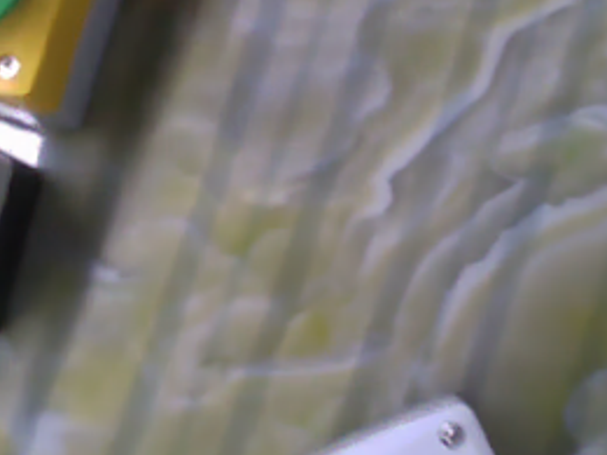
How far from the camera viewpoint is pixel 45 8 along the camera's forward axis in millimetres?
338

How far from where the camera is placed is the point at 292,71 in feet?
1.312

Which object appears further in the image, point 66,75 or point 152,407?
point 152,407

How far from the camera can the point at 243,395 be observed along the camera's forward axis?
0.400 metres

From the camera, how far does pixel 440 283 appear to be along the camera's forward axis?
0.396 metres

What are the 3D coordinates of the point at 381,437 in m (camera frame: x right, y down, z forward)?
(0.024, 0.065, 0.325)

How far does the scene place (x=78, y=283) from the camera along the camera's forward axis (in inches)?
15.93

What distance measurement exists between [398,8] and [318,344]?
13.0 cm

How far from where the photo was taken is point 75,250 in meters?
0.405

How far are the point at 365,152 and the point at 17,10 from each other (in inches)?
5.24

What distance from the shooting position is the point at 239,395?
401 mm

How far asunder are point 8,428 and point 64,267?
0.065 meters

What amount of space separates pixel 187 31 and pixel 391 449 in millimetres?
177

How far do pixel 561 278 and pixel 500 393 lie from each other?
0.049 meters

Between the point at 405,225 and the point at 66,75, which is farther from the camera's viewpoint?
the point at 405,225

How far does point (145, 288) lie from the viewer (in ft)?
1.322

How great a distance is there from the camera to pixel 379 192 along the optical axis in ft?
1.304

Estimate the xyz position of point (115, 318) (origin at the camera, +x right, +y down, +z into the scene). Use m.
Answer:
(-0.071, 0.035, 0.404)

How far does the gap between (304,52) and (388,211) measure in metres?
0.067

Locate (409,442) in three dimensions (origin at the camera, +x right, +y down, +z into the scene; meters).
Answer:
(0.033, 0.067, 0.324)

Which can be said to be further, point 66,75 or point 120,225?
point 120,225
